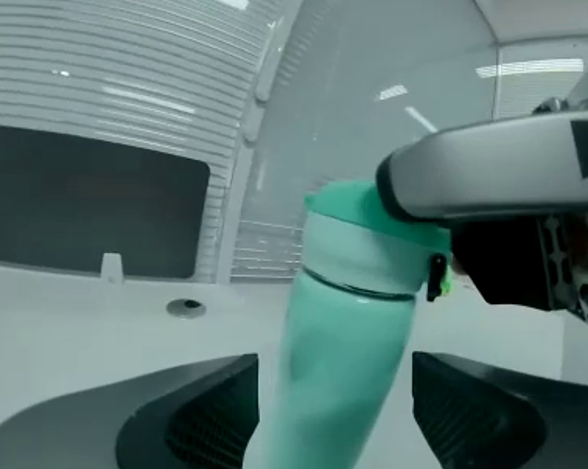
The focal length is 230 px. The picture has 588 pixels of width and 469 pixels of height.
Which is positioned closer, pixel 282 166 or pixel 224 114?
pixel 224 114

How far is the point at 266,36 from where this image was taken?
1.568 ft

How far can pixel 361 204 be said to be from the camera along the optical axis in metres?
0.083

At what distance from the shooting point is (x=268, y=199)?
57.3cm

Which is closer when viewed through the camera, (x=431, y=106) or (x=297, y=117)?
(x=297, y=117)

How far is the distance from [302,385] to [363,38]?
0.844m

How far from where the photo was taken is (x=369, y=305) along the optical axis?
0.081 m

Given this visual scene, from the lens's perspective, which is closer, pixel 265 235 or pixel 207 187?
pixel 207 187

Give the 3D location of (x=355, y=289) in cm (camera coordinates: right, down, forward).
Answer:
(2.3, 2.1, 8.4)

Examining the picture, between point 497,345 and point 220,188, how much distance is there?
0.741 m

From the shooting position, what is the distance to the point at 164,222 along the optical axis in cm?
44.3

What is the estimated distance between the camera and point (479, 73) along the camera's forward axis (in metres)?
0.896

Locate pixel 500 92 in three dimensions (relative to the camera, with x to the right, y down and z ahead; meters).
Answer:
(1.222, -0.921, 0.987)

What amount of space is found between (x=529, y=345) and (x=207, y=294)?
0.794 meters

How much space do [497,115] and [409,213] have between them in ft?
5.485

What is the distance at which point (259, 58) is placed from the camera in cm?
48.6

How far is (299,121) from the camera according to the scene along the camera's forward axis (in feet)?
1.844
